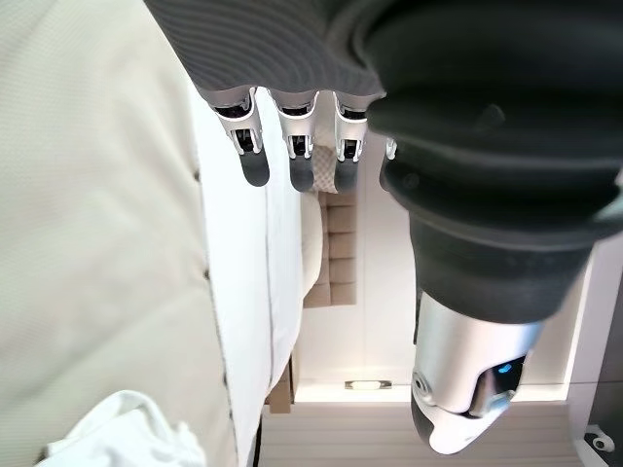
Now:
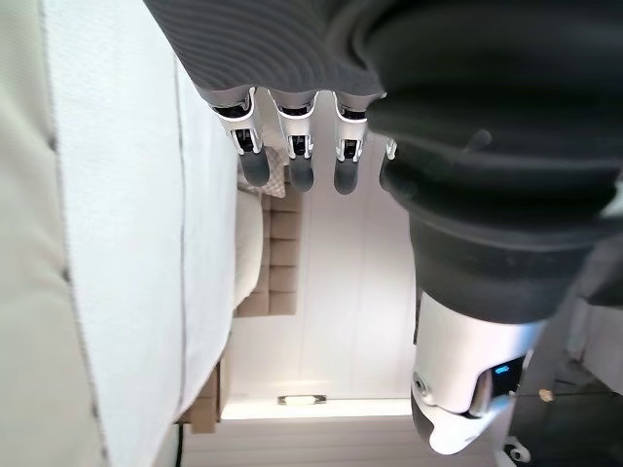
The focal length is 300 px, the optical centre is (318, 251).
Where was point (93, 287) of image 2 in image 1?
[220, 283]
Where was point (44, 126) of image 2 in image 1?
[192, 164]
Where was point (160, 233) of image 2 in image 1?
[253, 236]
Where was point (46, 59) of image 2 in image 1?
[186, 114]
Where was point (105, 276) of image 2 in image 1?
[226, 275]
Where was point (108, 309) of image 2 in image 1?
[229, 301]
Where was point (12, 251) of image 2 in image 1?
[181, 260]
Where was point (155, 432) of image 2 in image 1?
[258, 403]
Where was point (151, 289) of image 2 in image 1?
[250, 284]
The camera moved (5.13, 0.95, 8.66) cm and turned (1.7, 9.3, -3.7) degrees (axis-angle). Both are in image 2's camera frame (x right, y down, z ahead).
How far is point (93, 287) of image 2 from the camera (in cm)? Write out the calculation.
Match in image 1: (220, 283)
Lens distortion: small
Without the rotation = (220, 283) rotated by (-1.7, -9.3, 3.7) degrees = (160, 286)
Disparity in x = 160 - 93 = 67 px
Pixels from centre = 160 - 318 = -158 px
Depth = (focal length × move right - pixels from centre × move ahead) / disparity = (300 × 5.13 - (-158) × 8.66) / 67 = (1539 - (-1368.28)) / 67 = 2907.28 / 67 = 43.4 cm
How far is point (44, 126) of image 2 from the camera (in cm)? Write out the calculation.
Match in image 1: (192, 164)
Lens distortion: small
Without the rotation = (192, 164) rotated by (-1.7, -9.3, 3.7) degrees = (138, 156)
Disparity in x = 138 - 44 = 94 px
Pixels from centre = 138 - 318 = -180 px
Depth = (focal length × move right - pixels from centre × move ahead) / disparity = (300 × 5.13 - (-180) × 8.66) / 94 = (1539 - (-1558.8)) / 94 = 3097.8 / 94 = 33.0 cm
